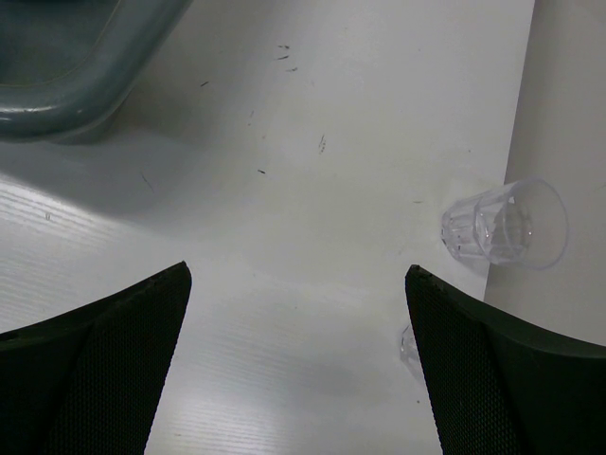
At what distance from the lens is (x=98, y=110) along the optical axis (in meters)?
0.158

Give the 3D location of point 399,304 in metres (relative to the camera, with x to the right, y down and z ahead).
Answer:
(0.086, 0.079, 0.367)

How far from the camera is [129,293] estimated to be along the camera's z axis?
0.109 metres

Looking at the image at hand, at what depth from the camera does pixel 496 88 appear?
1.440ft

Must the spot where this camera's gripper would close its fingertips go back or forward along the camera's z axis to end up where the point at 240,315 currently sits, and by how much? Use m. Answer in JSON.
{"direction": "forward", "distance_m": 0.161}

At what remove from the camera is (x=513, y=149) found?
0.448 meters

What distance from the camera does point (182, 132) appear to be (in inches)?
11.98

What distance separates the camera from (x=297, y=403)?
32.1 centimetres

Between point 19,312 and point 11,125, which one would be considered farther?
point 19,312

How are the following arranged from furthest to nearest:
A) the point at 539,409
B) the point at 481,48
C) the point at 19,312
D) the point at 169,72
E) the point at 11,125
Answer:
the point at 481,48 > the point at 169,72 > the point at 19,312 > the point at 11,125 > the point at 539,409

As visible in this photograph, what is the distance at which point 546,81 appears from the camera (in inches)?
18.70

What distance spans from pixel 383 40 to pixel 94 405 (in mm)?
400

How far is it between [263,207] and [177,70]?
133 mm

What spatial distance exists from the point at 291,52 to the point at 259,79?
0.140 feet

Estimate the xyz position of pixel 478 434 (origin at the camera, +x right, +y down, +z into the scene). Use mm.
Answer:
(38, 48, 84)

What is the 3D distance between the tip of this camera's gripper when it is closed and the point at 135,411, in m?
0.071

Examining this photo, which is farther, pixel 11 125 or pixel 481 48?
pixel 481 48

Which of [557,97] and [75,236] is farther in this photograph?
[557,97]

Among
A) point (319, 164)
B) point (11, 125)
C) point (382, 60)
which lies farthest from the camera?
point (382, 60)

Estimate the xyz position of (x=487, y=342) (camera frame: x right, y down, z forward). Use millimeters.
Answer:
(38, 25, 79)

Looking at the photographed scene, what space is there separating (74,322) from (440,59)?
43.4 centimetres

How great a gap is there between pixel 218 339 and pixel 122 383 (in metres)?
0.213

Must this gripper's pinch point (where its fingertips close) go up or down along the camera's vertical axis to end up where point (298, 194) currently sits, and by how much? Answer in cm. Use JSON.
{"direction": "up", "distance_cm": 4.6}

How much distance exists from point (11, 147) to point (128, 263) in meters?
0.113

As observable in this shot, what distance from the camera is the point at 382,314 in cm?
35.8

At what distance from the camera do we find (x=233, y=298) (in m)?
0.309

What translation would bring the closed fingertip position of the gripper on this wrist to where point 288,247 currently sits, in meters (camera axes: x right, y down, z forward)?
(-0.015, 0.001, 0.181)
